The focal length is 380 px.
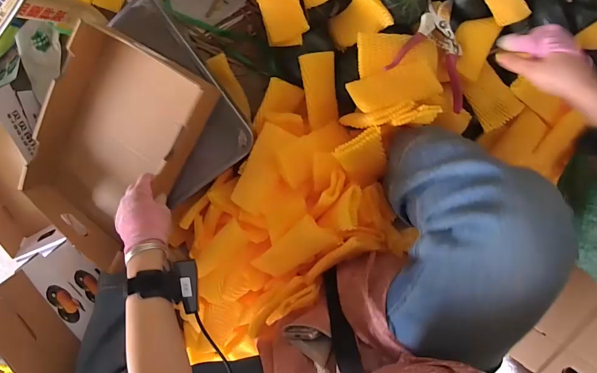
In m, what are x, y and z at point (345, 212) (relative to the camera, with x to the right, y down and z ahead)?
(0.068, 0.038, 0.540)

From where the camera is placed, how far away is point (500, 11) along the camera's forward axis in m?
0.515

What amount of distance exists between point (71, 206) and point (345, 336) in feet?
1.709

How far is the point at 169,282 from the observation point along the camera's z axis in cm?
43.6

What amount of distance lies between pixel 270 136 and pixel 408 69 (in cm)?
23.5

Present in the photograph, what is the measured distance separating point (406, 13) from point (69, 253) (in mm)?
769

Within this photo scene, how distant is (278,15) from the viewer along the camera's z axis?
554 mm

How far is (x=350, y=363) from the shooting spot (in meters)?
0.431

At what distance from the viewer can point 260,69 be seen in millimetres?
657

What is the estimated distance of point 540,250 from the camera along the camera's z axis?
0.254 meters

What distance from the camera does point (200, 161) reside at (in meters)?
0.614

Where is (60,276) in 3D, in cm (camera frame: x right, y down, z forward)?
(-45.0, 18.3, 60.4)

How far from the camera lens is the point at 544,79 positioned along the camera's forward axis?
1.040ft

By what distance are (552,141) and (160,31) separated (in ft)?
2.256

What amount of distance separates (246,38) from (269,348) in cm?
52.9

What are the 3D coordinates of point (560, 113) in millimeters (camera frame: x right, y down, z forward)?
(445, -110, 515)

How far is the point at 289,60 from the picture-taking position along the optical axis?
1.996 feet
